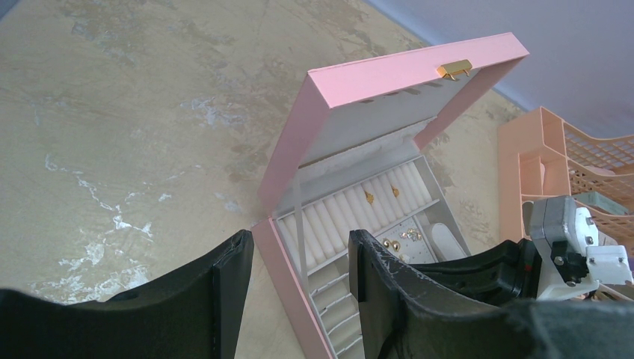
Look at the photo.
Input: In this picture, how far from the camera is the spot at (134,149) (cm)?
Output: 35.2 cm
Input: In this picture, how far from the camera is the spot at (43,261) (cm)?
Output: 29.4 cm
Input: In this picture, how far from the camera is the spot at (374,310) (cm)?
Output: 9.6 cm
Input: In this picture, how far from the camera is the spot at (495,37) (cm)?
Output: 27.2 cm
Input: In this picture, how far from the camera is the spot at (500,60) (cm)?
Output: 25.6 cm
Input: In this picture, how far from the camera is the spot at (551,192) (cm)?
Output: 56.4 cm
